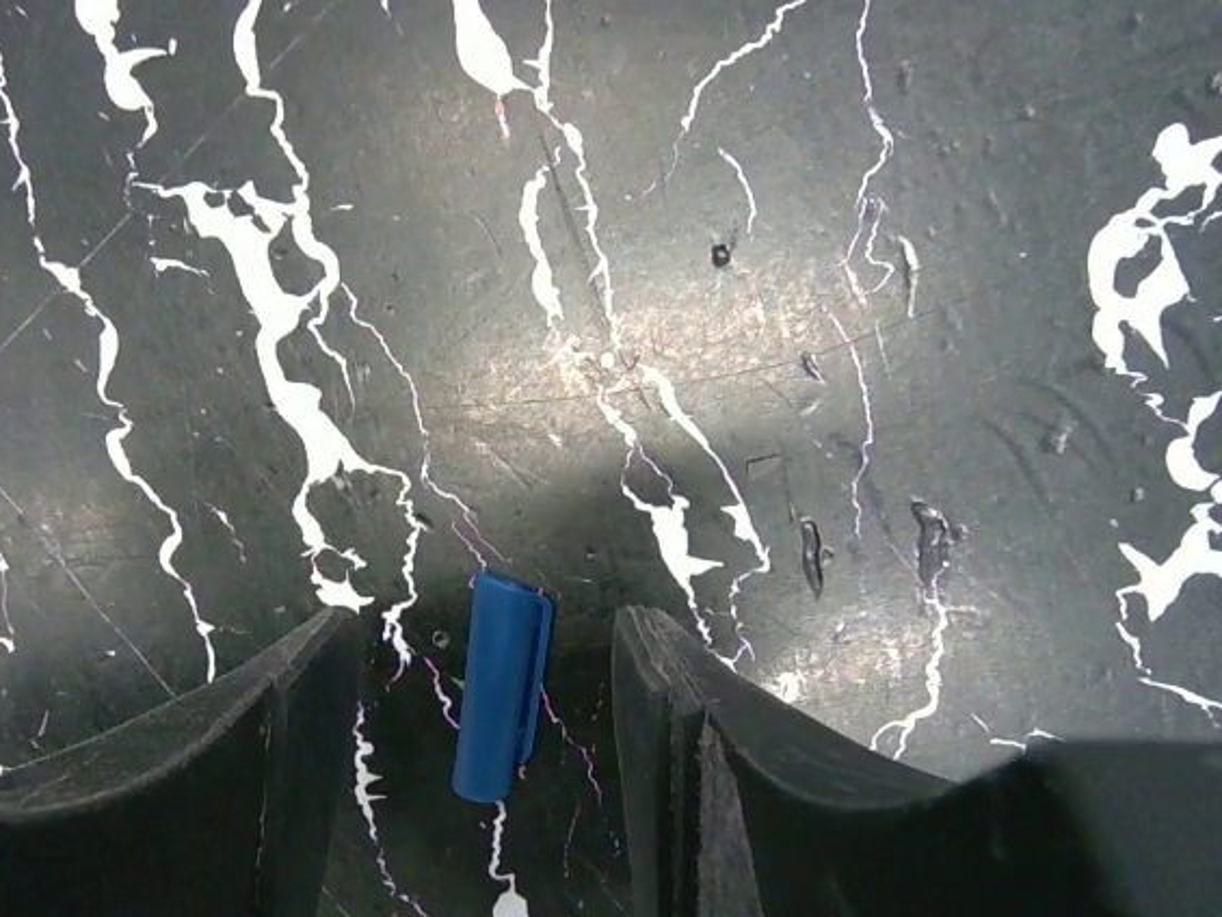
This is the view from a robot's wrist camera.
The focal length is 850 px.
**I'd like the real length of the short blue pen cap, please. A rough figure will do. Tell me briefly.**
Approximately 4 centimetres.

